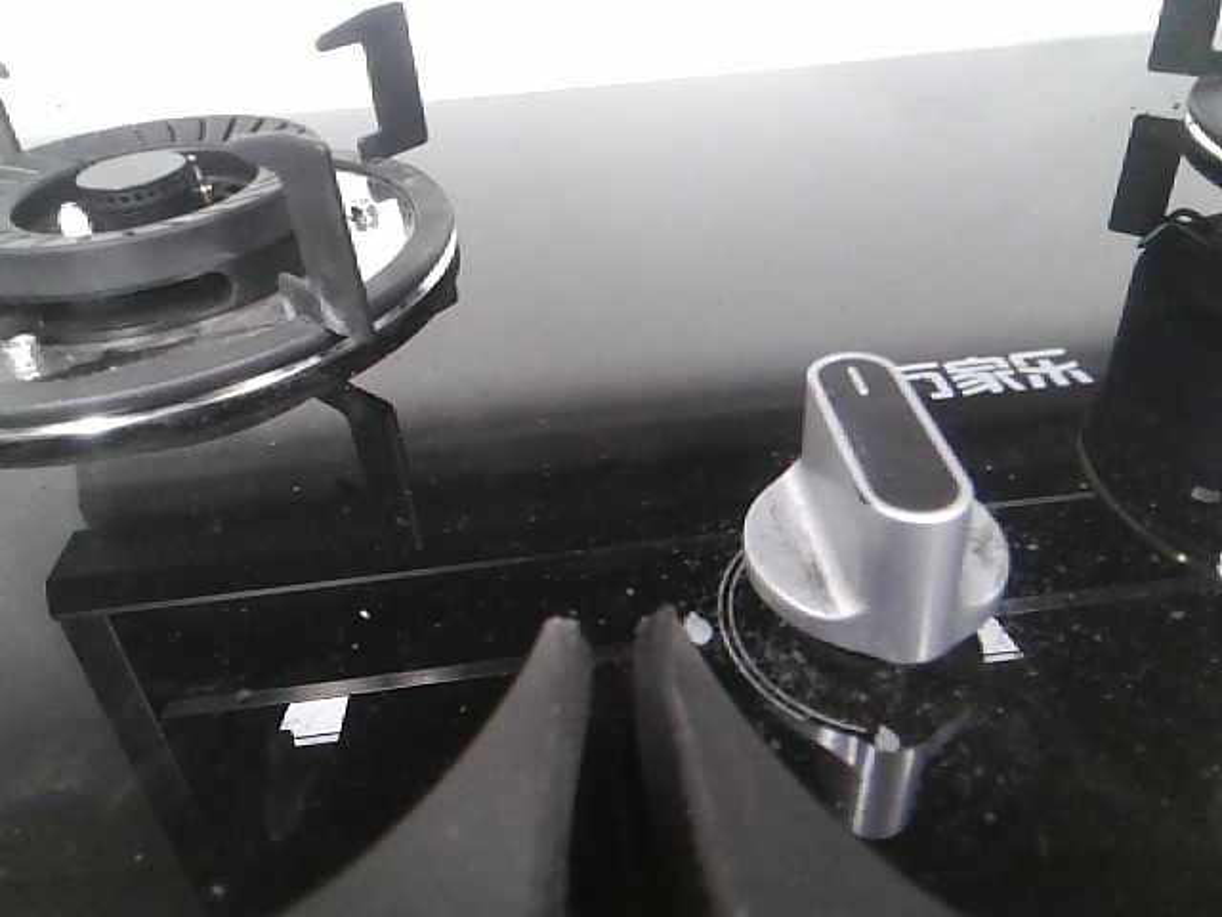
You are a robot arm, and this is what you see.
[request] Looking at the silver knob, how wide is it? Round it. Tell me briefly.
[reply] Close to 0.04 m.
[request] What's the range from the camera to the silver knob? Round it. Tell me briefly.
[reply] Around 0.13 m.
